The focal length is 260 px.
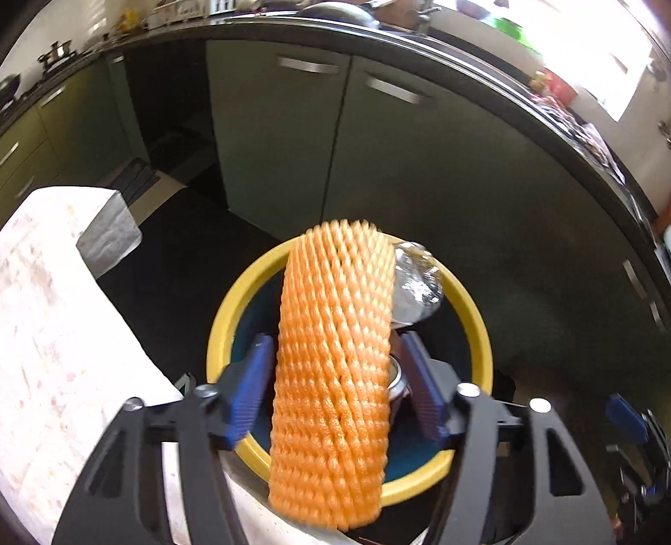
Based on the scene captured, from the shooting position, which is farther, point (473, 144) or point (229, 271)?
point (229, 271)

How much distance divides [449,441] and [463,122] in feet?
1.37

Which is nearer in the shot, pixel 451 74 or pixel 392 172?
pixel 451 74

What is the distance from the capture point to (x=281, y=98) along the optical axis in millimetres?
455

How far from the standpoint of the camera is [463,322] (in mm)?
212

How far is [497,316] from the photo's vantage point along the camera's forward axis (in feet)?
1.96

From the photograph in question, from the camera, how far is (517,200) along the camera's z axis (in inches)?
14.12

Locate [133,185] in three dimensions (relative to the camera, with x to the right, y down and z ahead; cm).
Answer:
(-107.4, -46.8, 103.5)

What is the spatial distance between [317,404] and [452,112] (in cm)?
41.8

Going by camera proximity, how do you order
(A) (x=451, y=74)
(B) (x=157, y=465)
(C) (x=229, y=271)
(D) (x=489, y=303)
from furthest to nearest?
(C) (x=229, y=271)
(D) (x=489, y=303)
(A) (x=451, y=74)
(B) (x=157, y=465)

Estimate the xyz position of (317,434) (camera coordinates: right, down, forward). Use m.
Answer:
(-0.006, 0.060, 0.084)

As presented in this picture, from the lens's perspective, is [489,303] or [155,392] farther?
[489,303]

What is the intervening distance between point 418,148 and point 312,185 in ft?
0.97

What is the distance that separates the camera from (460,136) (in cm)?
34.3

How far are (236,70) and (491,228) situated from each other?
2.098ft

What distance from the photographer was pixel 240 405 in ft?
0.25

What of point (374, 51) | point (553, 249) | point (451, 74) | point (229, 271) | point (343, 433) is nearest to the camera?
point (343, 433)

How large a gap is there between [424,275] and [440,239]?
380mm

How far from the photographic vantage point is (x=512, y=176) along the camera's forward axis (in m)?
0.34

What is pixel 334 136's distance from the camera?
0.48m

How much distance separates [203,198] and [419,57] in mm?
1043

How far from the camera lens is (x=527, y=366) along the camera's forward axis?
67.0cm

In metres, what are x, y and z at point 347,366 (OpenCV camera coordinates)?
(0.005, 0.036, 0.096)
